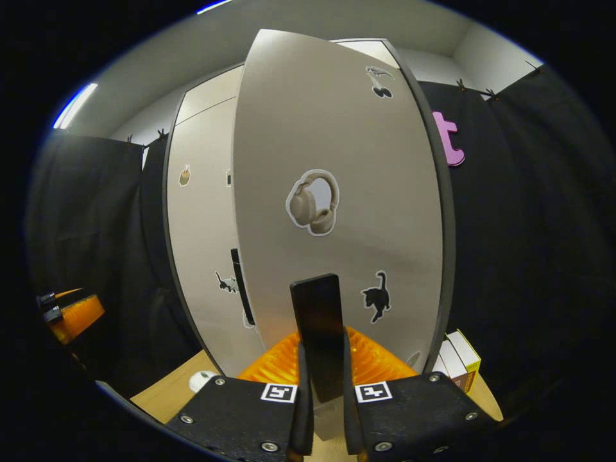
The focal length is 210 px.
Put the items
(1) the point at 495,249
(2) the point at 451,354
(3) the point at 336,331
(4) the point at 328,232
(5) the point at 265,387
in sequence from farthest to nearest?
(1) the point at 495,249
(2) the point at 451,354
(4) the point at 328,232
(3) the point at 336,331
(5) the point at 265,387

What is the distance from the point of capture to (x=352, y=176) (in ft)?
0.628

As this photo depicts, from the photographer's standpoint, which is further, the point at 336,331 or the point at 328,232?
the point at 328,232

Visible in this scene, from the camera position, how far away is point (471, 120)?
0.594 metres

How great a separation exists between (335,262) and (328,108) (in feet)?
0.583

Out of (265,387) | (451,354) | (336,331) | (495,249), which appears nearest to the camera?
(265,387)

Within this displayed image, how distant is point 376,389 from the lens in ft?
0.187

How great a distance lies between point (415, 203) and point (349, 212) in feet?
0.324

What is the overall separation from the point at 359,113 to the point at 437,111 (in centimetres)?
84.4

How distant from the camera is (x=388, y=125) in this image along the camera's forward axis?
8.22 inches

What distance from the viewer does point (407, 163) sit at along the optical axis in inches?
8.64

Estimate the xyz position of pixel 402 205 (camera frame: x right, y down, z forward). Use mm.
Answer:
(106, -34, 216)

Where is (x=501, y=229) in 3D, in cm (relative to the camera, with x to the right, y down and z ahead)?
(82.0, -1.5, 58.9)

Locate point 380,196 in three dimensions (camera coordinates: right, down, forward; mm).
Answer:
(76, -41, 204)

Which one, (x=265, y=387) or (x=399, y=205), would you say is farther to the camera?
(x=399, y=205)

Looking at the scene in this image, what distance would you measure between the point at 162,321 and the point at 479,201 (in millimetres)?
1604

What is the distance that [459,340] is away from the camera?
35.8 centimetres

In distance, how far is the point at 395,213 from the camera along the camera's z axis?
212 mm

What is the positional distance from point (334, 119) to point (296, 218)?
12.4 centimetres

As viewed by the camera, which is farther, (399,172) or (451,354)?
(451,354)

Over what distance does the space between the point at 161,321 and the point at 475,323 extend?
1536mm

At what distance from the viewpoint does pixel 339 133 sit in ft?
0.607

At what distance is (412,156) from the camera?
0.224 m
